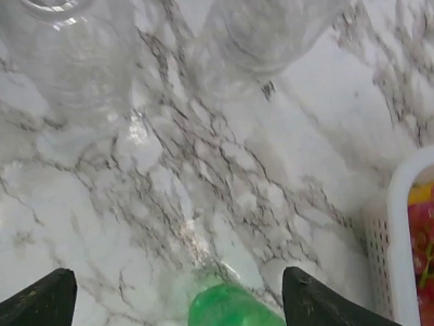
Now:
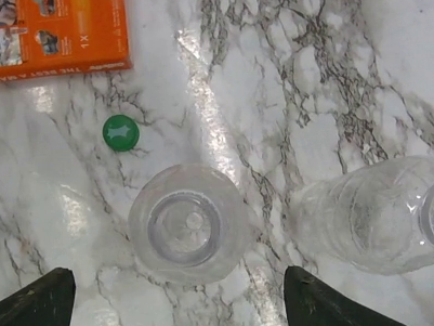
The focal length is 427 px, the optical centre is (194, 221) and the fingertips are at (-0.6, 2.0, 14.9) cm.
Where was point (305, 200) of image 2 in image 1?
[198, 56]
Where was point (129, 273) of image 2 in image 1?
[33, 164]
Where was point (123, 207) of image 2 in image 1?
[11, 94]
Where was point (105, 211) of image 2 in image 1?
out of view
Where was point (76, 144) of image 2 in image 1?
out of view
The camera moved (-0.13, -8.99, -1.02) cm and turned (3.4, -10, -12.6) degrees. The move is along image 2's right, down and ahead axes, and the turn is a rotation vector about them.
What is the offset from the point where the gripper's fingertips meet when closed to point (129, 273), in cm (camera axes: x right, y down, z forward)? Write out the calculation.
In image 1: (33, 164)
Lens distortion: small
Without the rotation = (33, 164) rotated by (-3.4, 10, 12.6) degrees = (126, 167)
Parallax in y = 167 - 273 = -106 px
Pixels from centre = 167 - 221 = -54 px
Depth = (focal length × move down - pixels from centre × move ahead) / parallax = (427 × (-8.99) - (-54) × (-1.02)) / (-106) = (-3838.73 - 55.08) / (-106) = -3893.81 / (-106) = 36.7 cm
Right of the camera = (x - centre x) × depth / focal length = (129 - 194) × 36.7 / 427 = -5.6 cm
Down from the camera = (y - centre y) × depth / focal length = (273 - 221) × 36.7 / 427 = 4.5 cm
Offset = (right, down, depth) - fingertips = (-5.6, 4.5, 36.7) - (-0.6, 2.0, 14.9) = (-5.0, 2.5, 21.8) cm
Between the fingers? no
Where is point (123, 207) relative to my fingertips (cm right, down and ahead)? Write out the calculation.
In image 1: (11, 94)
Lens distortion: small
Without the rotation = (11, 94) rotated by (-3.4, 10, 12.6) degrees = (122, 100)
Parallax in y = 100 - 207 = -107 px
Pixels from centre = 100 - 221 = -121 px
Depth = (focal length × move down - pixels from centre × move ahead) / parallax = (427 × (-8.99) - (-121) × (-1.02)) / (-107) = (-3838.73 - 123.42) / (-107) = -3962.15 / (-107) = 37.0 cm
Right of the camera = (x - centre x) × depth / focal length = (123 - 194) × 37.0 / 427 = -6.2 cm
Down from the camera = (y - centre y) × depth / focal length = (207 - 221) × 37.0 / 427 = -1.2 cm
Offset = (right, down, depth) - fingertips = (-6.2, -1.2, 37.0) - (-0.6, 2.0, 14.9) = (-5.6, -3.2, 22.1) cm
Between the fingers? no
